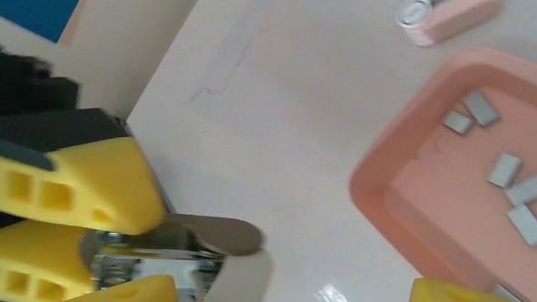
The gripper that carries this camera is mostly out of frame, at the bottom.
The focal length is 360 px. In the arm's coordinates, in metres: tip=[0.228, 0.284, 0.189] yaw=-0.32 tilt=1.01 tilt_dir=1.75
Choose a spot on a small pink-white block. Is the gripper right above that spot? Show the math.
Small pink-white block: pixel (450, 6)
Spot straight below the gripper: (463, 300)
Gap right in the image: about 0.030 m (measured in the arm's xy plane; from this camera angle, the point appears left of the landing spot)
Gap up in the image: about 0.203 m
Image right, in the arm's axes = (cos(yaw), sin(yaw)) = (cos(-0.32), sin(-0.32)) = (0.949, -0.315)
Image up, in the arm's axes = (-sin(yaw), cos(yaw)) = (0.315, 0.949)
Move = gap right * image right + gap up * image up = 0.030 * (0.949, -0.315) + 0.203 * (0.315, 0.949) = (0.092, 0.183) m
Target = tip + move = (0.228, 0.284) + (0.092, 0.183) = (0.320, 0.467) m
Length of the move = sqrt(0.092^2 + 0.183^2) = 0.205 m
Lined up (within 0.02 m)? 0.205 >= 0.02, so no
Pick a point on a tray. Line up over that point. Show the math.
Tray: pixel (382, 185)
Spot straight below the gripper: (463, 300)
Gap right in the image: about -0.043 m
Gap up in the image: about 0.083 m
Image right, in the arm's axes = (cos(yaw), sin(yaw)) = (cos(-0.32), sin(-0.32)) = (0.949, -0.315)
Image up, in the arm's axes = (-sin(yaw), cos(yaw)) = (0.315, 0.949)
Move = gap right * image right + gap up * image up = -0.043 * (0.949, -0.315) + 0.083 * (0.315, 0.949) = (-0.015, 0.092) m
Target = tip + move = (0.228, 0.284) + (-0.015, 0.092) = (0.213, 0.376) m
Length of the move = sqrt((-0.015)^2 + 0.092^2) = 0.093 m
Lined up to begin with (within 0.02 m)? 0.093 >= 0.02, so no
